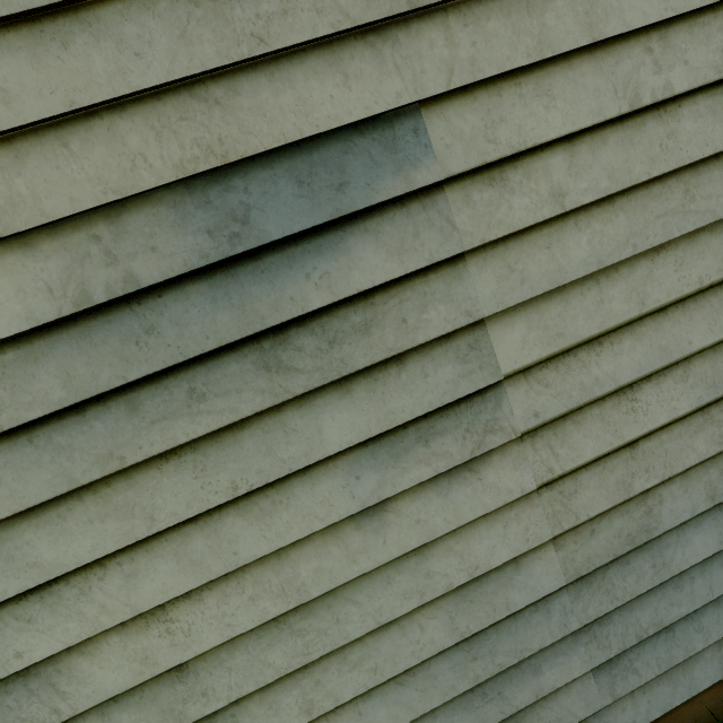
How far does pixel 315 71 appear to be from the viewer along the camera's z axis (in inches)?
44.1

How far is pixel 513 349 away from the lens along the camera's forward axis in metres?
1.38

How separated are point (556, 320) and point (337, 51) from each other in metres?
1.19

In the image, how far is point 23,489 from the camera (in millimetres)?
1132

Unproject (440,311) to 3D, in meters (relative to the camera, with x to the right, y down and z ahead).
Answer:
(0.28, -0.18, 1.30)

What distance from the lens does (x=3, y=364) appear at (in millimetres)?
1080

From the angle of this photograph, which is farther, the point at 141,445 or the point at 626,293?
the point at 626,293

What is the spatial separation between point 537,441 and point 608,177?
3.39ft

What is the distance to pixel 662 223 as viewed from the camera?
1417 millimetres

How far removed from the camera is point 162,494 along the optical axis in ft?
3.99

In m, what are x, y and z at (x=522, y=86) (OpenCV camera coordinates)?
(0.56, -0.95, 1.25)

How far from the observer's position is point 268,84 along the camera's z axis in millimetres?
1102

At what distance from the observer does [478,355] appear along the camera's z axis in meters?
1.36

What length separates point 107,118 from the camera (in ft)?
3.42

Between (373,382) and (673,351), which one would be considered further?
(673,351)

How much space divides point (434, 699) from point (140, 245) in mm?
2098

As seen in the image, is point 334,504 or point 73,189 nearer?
point 73,189

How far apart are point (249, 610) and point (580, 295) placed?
5.66 feet

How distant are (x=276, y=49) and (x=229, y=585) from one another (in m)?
1.78

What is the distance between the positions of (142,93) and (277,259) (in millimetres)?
587

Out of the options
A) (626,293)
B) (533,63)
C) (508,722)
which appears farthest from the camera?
(508,722)

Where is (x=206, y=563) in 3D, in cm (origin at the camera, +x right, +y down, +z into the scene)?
(-55, 71, 128)

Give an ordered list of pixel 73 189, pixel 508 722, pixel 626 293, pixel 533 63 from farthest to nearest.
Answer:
pixel 508 722, pixel 626 293, pixel 533 63, pixel 73 189
